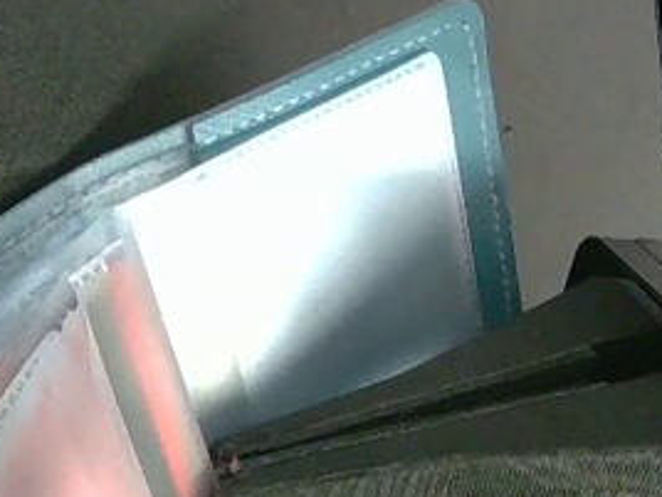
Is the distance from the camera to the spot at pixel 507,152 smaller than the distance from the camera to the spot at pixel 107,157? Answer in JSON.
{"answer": false}
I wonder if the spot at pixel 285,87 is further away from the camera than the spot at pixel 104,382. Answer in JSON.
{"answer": true}
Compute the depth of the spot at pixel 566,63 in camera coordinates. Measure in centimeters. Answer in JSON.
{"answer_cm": 29}
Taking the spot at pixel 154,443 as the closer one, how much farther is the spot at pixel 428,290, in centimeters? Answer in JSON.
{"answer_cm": 4}
